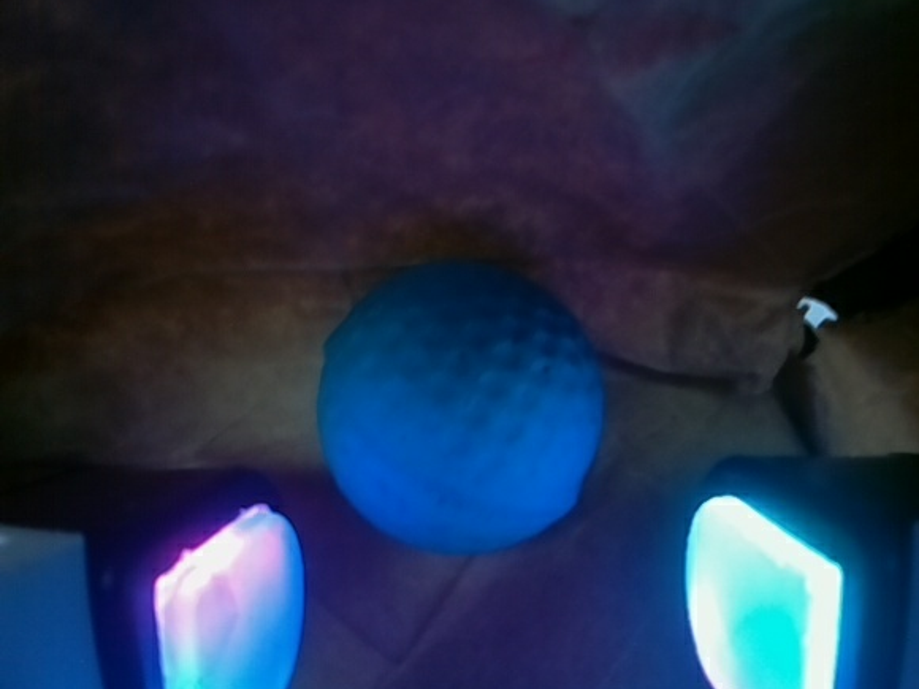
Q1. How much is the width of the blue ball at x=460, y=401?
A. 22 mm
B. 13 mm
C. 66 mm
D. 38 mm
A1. D. 38 mm

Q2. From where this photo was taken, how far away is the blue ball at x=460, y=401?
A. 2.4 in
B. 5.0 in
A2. A. 2.4 in

